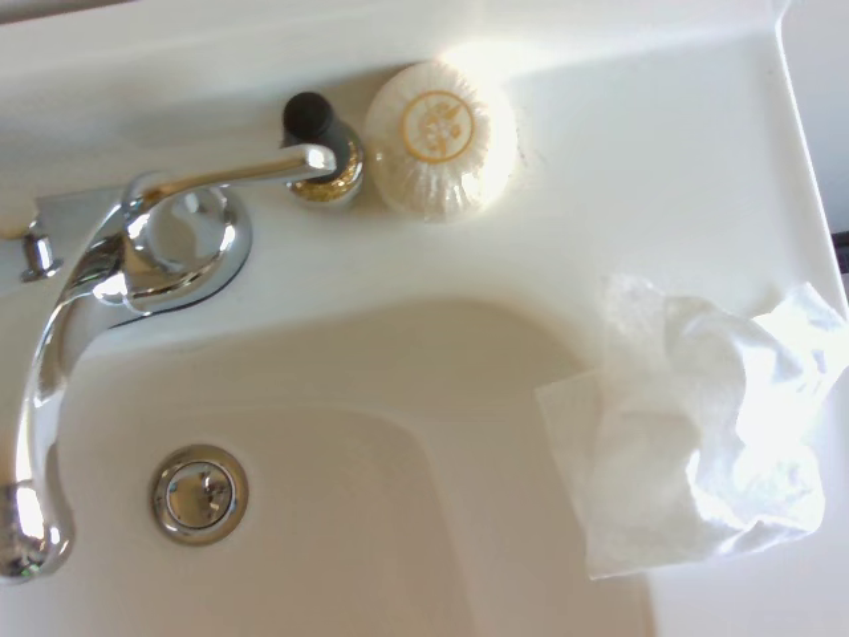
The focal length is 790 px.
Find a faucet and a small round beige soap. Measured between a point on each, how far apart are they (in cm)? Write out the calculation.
Faucet: pixel (173, 242), depth ≈ 29.4 cm
Small round beige soap: pixel (441, 129), depth ≈ 30.6 cm
Gap in the image plane ≈ 10.8 cm
Depth gap = 30.6 - 29.4 = 1.2 cm
Total distance = √(gap in the image plane² + depth gap²) = √(10.8² + 1.2²) = 10.9 cm
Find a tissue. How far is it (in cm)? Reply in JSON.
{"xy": [682, 457], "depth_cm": 28.2}
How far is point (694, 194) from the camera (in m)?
0.338
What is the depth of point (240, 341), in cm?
33.0
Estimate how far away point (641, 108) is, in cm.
34.3
